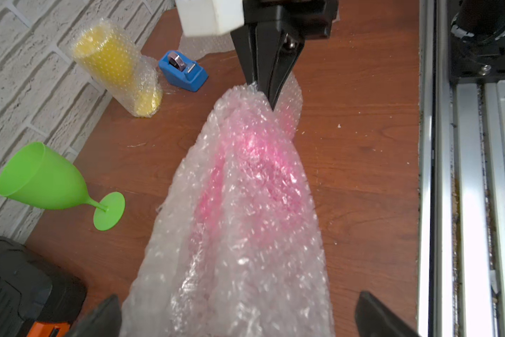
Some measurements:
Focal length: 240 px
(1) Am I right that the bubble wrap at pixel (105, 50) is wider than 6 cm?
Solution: yes
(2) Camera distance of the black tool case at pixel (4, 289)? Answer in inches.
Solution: 14.1 in
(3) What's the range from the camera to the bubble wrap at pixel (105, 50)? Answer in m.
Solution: 0.440 m
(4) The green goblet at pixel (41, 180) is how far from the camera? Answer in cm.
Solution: 33.2 cm
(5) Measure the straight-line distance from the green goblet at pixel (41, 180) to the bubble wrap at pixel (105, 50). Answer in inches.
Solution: 9.7 in
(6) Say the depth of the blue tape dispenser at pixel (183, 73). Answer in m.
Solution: 0.515 m
